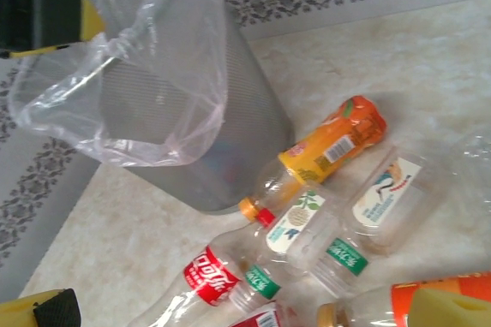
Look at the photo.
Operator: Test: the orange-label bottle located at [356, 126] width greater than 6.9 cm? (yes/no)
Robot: no
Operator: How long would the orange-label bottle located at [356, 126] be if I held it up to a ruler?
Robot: about 12.0 cm
